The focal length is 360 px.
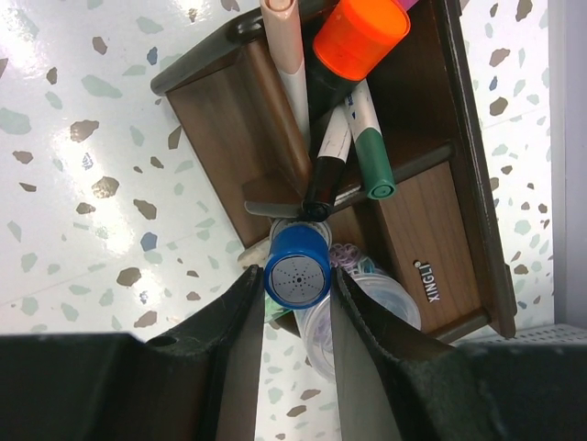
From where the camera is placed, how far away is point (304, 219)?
0.162 m

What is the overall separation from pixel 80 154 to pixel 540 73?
37.9 centimetres

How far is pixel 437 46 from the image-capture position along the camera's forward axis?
0.460 feet

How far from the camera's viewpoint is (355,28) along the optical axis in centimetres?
12.7

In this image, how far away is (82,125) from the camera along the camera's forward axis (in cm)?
23.9

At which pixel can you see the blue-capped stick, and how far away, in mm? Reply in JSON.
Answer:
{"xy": [296, 274], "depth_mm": 142}

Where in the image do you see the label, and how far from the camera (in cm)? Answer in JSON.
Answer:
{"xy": [429, 280], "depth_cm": 18.8}

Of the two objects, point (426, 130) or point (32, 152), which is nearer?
point (426, 130)

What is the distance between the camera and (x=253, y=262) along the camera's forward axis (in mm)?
240

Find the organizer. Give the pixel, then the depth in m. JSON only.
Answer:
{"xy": [229, 110], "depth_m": 0.216}

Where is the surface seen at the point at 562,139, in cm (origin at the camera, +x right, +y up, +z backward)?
(25.5, 8.4, -34.7)

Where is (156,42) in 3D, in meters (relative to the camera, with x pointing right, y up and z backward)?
(-0.095, 0.120, -0.235)

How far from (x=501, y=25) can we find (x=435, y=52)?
0.207 meters

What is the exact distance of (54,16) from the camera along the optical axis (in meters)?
0.218

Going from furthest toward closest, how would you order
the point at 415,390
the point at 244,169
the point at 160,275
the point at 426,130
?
the point at 160,275 > the point at 244,169 > the point at 426,130 > the point at 415,390

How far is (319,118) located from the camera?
0.588 ft

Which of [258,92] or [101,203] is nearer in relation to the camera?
[258,92]

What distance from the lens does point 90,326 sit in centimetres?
28.4

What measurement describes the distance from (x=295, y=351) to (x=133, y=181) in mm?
208

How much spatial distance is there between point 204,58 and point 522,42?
286 millimetres
